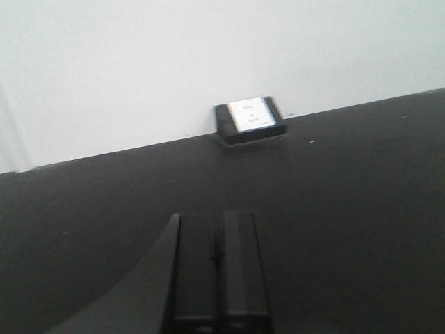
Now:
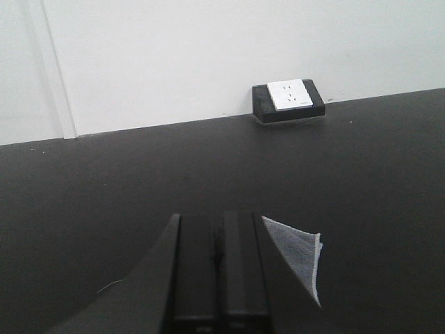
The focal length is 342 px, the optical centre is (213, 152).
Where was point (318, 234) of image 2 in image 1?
hidden
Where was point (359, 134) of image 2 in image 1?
[321, 156]
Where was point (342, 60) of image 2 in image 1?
[301, 76]
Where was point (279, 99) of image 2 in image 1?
[243, 119]
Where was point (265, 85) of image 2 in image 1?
[226, 105]
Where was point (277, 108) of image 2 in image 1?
[241, 130]
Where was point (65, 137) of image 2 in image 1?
[18, 171]
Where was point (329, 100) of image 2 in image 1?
[291, 115]
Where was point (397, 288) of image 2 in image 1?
out of view
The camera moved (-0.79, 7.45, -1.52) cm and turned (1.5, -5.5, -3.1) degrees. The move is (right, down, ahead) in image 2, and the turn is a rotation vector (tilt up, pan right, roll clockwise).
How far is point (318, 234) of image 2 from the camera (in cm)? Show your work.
Match in image 1: hidden, so can't triangulate
Depth by eye ≈ 39.1 cm
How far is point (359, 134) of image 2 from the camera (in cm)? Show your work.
Match in image 1: (321, 156)
Lens distortion: small
With the camera's turn undone = (321, 156) rotated by (-1.5, 5.5, 3.1) degrees = (358, 172)
Shift in y = 172 - 134 = 38 px
Pixels from centre = 172 - 152 = 20 px
Depth = (focal length · move down - pixels from centre · move ahead) / shift = (342 · 7.45 - 20 · (-1.52)) / 38 = (2547.9 - (-30.4)) / 38 = 2578.3 / 38 = 67.9 cm
